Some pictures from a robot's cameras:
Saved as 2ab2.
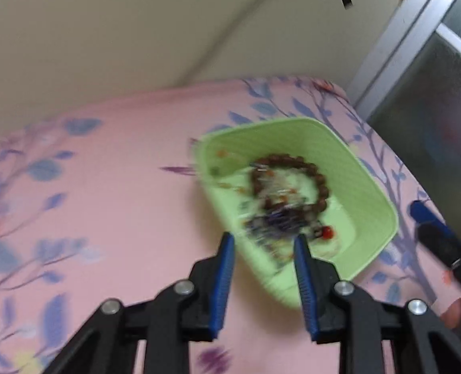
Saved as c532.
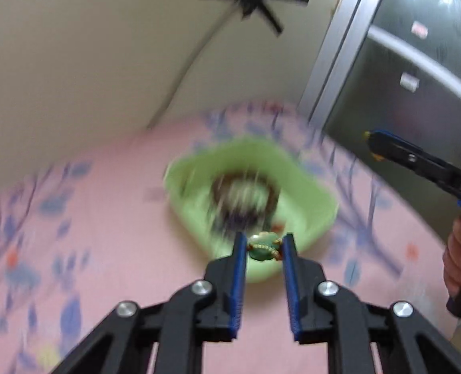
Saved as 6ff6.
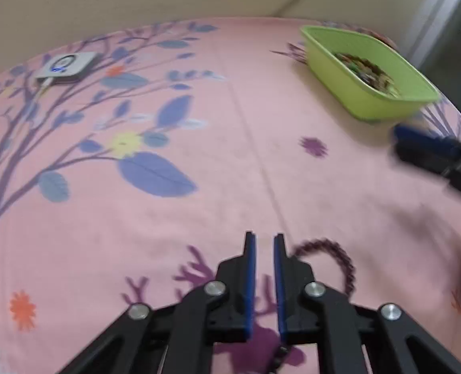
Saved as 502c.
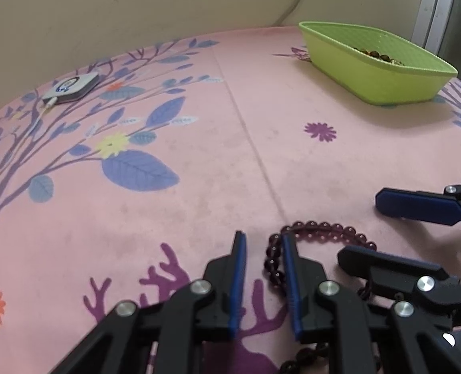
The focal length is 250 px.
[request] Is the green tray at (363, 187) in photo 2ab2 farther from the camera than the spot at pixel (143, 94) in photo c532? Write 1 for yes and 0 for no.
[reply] 0
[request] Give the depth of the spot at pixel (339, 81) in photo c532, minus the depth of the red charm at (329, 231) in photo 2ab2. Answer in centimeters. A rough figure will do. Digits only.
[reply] 27
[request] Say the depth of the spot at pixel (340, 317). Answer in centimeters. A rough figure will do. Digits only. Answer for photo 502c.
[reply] 6
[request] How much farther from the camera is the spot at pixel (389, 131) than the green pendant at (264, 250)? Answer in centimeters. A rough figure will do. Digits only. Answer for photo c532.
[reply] 35
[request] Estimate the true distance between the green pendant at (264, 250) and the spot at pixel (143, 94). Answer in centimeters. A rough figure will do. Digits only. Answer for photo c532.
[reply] 33
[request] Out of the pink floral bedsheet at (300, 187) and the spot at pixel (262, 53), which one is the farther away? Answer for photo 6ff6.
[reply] spot at pixel (262, 53)
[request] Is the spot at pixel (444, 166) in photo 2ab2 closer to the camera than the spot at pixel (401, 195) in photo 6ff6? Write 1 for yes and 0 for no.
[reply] 0
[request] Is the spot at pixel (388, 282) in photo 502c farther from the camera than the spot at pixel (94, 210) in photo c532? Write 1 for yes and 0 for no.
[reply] 0
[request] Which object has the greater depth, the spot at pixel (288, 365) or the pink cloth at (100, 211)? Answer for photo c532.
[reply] pink cloth at (100, 211)
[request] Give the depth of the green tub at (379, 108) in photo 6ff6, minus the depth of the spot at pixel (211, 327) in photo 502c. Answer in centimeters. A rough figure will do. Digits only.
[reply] 16
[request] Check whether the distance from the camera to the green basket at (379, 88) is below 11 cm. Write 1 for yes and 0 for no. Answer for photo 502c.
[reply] 0
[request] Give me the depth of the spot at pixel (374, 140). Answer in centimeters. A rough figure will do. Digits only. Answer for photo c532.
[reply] 18
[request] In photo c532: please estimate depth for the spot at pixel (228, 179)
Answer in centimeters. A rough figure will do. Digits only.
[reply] 35
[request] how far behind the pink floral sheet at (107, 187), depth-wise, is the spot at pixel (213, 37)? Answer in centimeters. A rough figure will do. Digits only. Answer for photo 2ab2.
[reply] 4
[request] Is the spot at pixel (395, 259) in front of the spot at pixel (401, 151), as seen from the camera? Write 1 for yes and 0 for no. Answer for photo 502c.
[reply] 1
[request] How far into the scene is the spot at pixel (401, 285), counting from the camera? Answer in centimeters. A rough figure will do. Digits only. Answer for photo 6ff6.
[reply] 16
